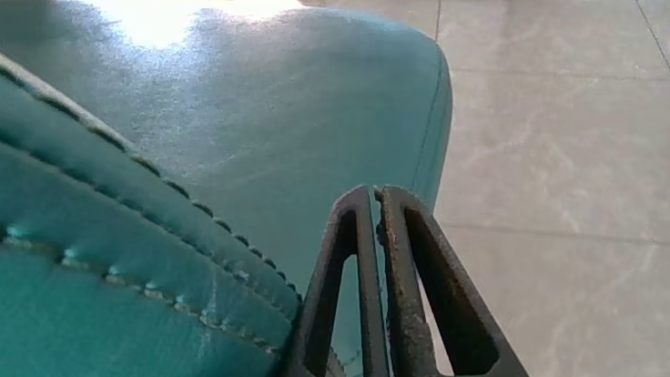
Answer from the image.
Of the spot at <474, 97> and the spot at <668, 190>, the one in front from the camera's view is the spot at <668, 190>.
Looking through the camera, the spot at <400, 214> is about 120 millimetres away.
Measured point to point, the spot at <501, 45> and the spot at <630, 225> are 757 millimetres apart.
